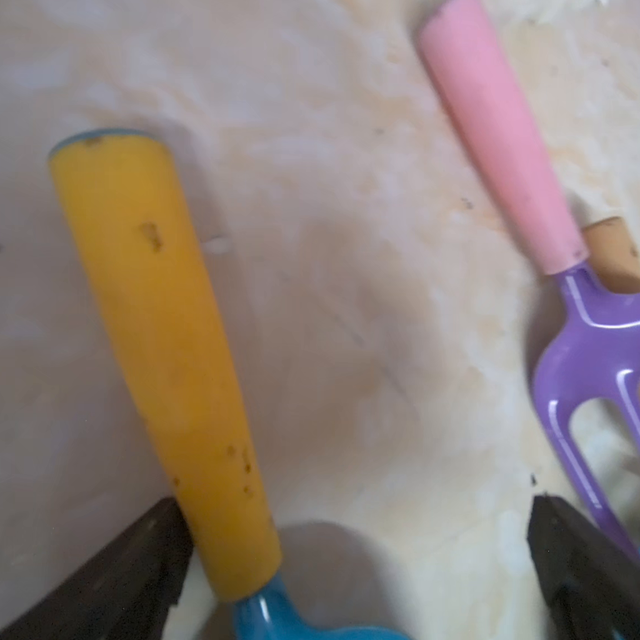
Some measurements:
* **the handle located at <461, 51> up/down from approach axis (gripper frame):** 104mm up
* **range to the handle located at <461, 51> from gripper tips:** 145mm
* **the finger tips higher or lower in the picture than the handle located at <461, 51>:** lower
